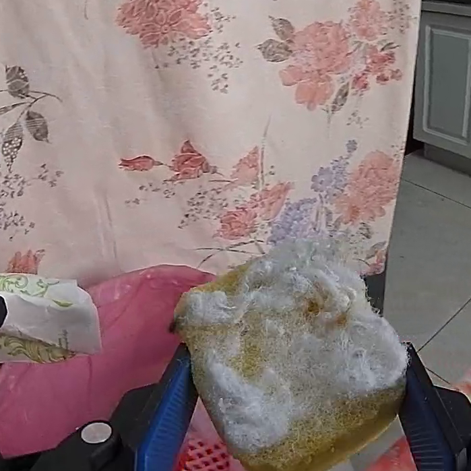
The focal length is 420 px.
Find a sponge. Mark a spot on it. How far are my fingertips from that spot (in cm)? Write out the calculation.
Where the fingertips would meet: pixel (297, 366), depth ≈ 12.9 cm
Sponge: pixel (297, 367), depth ≈ 10.3 cm
Forward = object depth - fingertip depth = 10.3 - 12.9 = -2.6 cm
Right of the fingertips ≈ 0.0 cm
Down from the fingertips ≈ -0.7 cm
Straight-line distance = sqrt(forward^2 + right^2 + down^2) = sqrt((-2.6)^2 + 0.0^2 + (-0.7)^2) = 2.7 cm
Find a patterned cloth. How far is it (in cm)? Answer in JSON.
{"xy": [106, 42], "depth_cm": 30.8}
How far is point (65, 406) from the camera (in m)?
0.323
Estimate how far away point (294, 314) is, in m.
0.113
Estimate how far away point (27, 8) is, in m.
0.247
